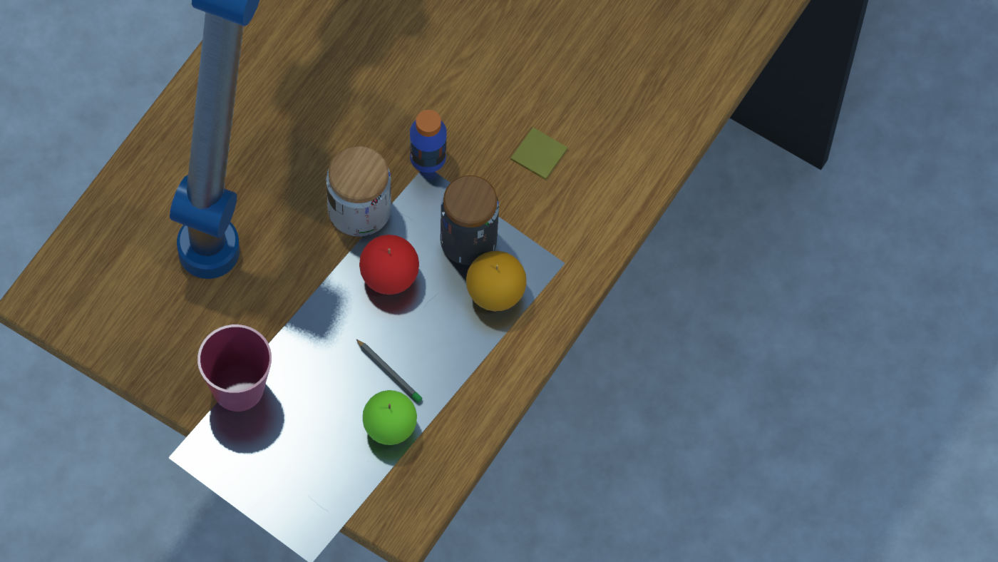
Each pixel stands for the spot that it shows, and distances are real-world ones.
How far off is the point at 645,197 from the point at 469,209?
0.26 meters

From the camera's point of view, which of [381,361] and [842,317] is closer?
[381,361]

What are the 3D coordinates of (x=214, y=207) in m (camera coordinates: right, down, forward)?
(-0.330, -0.085, 3.904)

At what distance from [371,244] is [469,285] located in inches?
4.97

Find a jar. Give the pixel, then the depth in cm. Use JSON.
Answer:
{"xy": [358, 191], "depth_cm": 397.2}

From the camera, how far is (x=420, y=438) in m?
3.96

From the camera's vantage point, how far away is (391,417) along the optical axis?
390.2cm

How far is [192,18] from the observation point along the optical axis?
509.6 centimetres

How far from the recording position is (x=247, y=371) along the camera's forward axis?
13.057 feet

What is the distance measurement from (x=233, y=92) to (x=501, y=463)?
1.17 meters

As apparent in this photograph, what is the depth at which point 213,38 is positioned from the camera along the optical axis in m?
3.71

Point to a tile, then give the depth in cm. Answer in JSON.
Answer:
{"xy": [539, 153], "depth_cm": 411.0}

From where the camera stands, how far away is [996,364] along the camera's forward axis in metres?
4.89

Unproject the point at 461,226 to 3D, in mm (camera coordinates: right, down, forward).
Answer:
(-44, -64, 3958)

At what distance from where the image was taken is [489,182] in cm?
396.6

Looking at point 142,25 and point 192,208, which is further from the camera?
point 142,25

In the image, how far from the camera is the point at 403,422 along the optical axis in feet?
12.82

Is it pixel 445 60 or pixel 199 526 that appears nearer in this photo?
pixel 445 60

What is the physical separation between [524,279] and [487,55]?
0.33 metres
